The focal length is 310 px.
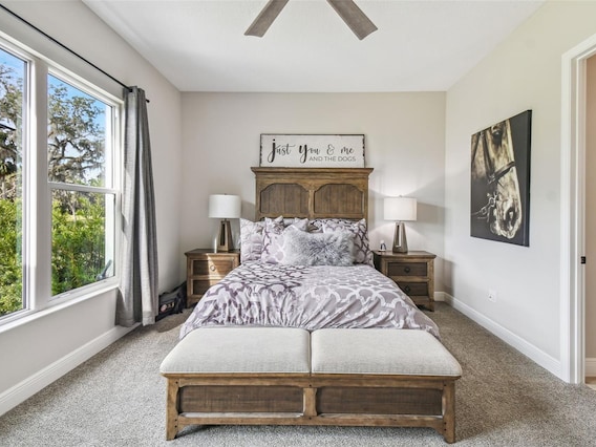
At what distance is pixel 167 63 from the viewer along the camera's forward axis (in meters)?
3.37

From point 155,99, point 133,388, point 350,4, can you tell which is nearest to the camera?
point 350,4

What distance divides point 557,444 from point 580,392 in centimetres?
68

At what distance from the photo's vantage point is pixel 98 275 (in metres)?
2.80

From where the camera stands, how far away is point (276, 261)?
3.13 metres

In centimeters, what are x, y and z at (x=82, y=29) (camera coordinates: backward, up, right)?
(-242, 149, -166)

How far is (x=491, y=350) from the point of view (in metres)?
2.57

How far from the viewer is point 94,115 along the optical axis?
109 inches

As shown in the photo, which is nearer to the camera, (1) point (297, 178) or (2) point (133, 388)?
(2) point (133, 388)

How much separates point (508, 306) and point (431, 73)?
2630 mm

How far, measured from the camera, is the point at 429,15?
2435 mm

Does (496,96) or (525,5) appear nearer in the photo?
(525,5)

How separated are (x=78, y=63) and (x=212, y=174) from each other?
1.93m

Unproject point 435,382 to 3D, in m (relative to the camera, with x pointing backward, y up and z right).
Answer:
(-1.53, -0.81, 0.70)

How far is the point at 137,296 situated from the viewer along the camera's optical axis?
9.75 ft

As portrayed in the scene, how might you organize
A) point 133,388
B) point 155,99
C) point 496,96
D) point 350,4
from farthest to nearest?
point 155,99
point 496,96
point 133,388
point 350,4

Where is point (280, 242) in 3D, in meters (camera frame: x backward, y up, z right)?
(-3.21, -0.20, -0.18)

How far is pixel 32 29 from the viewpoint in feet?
6.59

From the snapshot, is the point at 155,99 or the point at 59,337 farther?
the point at 155,99

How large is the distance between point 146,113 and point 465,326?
3877mm

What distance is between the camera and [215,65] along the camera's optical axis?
3.38m

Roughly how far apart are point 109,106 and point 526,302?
4092mm

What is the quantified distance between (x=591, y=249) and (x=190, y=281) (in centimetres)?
376
